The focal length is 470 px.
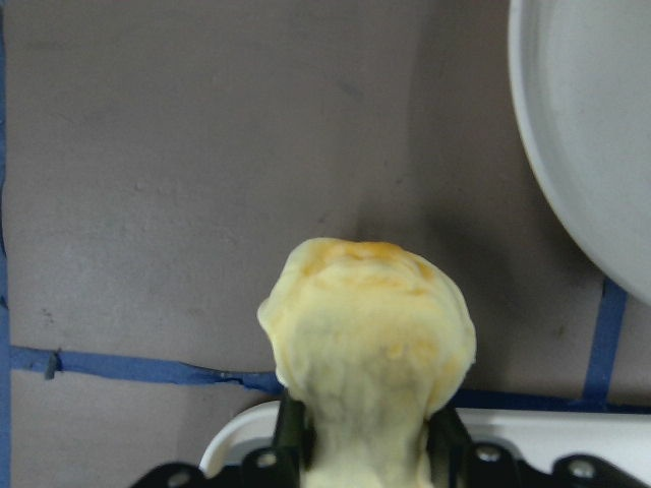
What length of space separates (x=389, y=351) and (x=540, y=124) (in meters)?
0.09

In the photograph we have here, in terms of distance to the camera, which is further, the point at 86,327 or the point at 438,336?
the point at 86,327

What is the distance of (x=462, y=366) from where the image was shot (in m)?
0.14

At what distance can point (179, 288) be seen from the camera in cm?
18.2

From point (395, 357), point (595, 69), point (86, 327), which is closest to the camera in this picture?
point (395, 357)

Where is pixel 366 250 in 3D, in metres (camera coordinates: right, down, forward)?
(0.012, 0.002, 0.144)

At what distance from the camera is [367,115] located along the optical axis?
6.77 inches

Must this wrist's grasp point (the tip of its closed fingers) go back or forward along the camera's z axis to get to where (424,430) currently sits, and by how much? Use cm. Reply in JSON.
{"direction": "back", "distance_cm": 2.6}

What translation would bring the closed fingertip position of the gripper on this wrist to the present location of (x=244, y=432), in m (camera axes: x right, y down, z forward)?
(-0.045, 0.017, 0.027)

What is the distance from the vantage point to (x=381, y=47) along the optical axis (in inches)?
6.63

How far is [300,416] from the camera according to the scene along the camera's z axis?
13.4 cm

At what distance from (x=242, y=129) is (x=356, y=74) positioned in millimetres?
46

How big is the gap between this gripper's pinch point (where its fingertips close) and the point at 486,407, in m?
0.06

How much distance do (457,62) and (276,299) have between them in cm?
10.5

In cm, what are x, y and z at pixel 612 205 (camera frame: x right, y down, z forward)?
(10.1, -1.3, 16.6)

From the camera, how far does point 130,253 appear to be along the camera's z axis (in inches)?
7.11

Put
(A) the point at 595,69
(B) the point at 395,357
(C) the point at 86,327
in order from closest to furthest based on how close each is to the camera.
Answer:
(B) the point at 395,357, (A) the point at 595,69, (C) the point at 86,327

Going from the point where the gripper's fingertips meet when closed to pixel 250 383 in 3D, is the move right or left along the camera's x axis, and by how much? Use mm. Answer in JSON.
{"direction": "left", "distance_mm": 42}

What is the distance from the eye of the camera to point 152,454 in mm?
193

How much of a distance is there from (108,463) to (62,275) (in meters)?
0.08

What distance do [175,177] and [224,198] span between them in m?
0.02

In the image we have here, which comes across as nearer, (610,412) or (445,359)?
(445,359)

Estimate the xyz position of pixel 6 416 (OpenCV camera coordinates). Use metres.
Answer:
(-0.131, 0.070, 0.191)

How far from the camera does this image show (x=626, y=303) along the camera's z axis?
7.11 inches

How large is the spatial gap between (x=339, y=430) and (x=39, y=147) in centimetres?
14.8

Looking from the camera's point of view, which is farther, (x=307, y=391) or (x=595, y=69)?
(x=595, y=69)

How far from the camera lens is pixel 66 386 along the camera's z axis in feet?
0.62
